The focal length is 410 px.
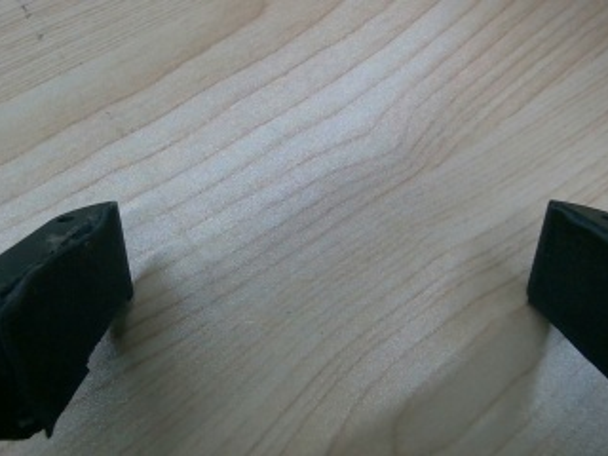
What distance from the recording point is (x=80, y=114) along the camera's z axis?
0.370 feet

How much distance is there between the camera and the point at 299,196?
0.10 metres

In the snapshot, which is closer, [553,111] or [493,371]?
[493,371]

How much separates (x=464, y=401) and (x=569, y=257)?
3.7cm

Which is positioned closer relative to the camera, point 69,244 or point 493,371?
point 69,244

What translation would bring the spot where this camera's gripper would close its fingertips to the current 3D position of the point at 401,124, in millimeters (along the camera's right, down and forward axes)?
(18, -31, 2)

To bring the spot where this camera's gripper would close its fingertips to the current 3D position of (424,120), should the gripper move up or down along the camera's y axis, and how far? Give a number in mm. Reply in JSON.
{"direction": "up", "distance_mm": 32}

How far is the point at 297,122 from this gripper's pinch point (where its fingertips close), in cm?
3.3

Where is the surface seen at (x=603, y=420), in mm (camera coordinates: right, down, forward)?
(63, 40, 86)

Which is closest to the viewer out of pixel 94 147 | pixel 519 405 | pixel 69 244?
pixel 69 244

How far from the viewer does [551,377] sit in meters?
0.09

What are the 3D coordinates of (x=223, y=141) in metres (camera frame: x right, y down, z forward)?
(-0.022, -0.023, 0.110)

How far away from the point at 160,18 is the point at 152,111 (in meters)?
0.04

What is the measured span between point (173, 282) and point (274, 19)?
3.40 inches

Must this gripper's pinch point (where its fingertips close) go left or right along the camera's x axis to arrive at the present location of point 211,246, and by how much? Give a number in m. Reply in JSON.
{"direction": "left", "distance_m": 0.031}

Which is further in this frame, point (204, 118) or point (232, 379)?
point (204, 118)

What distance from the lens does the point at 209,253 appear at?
9.8 centimetres

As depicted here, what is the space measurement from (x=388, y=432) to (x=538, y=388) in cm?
3.4

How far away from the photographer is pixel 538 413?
86 mm

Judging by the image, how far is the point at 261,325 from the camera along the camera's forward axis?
92 mm

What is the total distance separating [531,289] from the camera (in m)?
0.09

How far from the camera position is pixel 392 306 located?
3.71 inches

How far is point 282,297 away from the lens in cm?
9.5

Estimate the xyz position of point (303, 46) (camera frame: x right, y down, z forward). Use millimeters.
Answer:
(0, -55, 124)

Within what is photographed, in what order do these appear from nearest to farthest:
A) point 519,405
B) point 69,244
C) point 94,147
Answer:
point 69,244 < point 519,405 < point 94,147

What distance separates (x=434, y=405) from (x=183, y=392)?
0.05m

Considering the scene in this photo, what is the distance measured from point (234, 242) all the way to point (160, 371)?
33 mm
